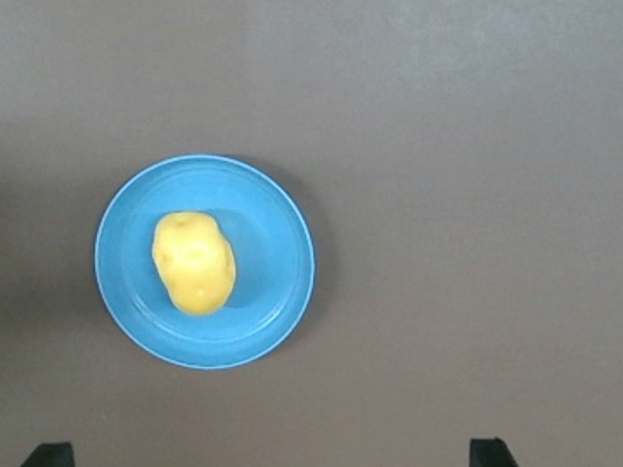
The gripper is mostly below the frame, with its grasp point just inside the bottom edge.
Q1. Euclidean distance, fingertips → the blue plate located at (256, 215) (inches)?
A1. 17

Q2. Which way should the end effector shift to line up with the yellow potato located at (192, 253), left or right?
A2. left

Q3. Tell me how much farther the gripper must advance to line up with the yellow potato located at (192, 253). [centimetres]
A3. 40

